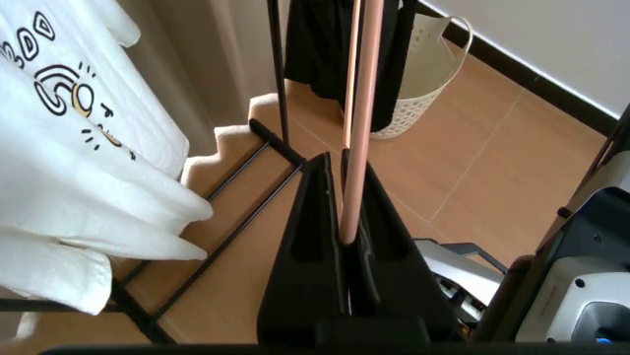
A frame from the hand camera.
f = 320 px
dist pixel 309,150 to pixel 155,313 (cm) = 77
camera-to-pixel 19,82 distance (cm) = 32
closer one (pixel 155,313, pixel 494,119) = pixel 155,313
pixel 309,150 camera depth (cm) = 127
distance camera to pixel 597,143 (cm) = 132
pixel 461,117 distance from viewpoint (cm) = 136
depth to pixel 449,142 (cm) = 131
